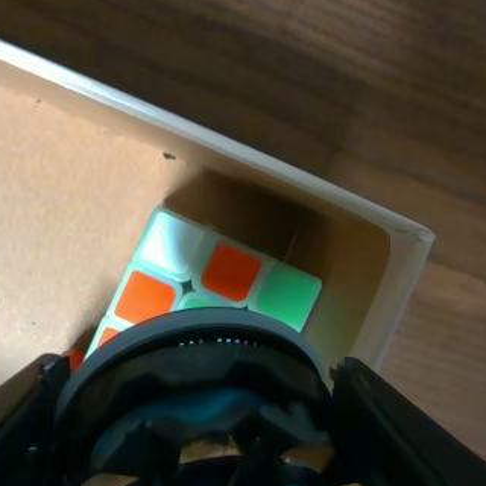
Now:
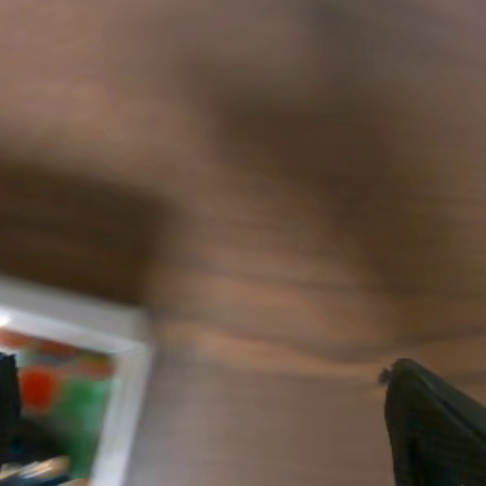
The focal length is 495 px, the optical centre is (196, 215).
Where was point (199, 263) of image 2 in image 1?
[399, 166]
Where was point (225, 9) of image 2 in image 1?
out of view
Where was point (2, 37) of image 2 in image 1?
out of view
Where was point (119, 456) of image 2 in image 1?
hidden
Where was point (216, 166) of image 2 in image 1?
[440, 49]
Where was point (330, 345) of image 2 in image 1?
out of view
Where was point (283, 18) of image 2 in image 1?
out of view
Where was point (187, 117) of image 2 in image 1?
out of view
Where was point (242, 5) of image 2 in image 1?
out of view
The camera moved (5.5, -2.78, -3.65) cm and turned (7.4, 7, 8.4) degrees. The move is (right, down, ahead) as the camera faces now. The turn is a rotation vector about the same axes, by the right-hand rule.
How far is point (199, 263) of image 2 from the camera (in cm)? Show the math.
Same point in image 1: (399, 166)
Lens distortion: small
Corrected for the turn = (399, 166) rotated by (-7.4, -7, -8.4) degrees = (326, 207)
Parallax in x = 326 - 199 = 127 px
Pixels from centre = 326 - 196 = 130 px
Depth = (focal length · move right - pixels from centre · move ahead) / parallax = (495 · 5.5 - 130 · (-3.65)) / 127 = (2722.5 - (-474.5)) / 127 = 3197 / 127 = 25.2 cm
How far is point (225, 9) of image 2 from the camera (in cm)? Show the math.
Same point in image 1: out of view, so can't triangulate
Depth by eye ≈ 26.2 cm
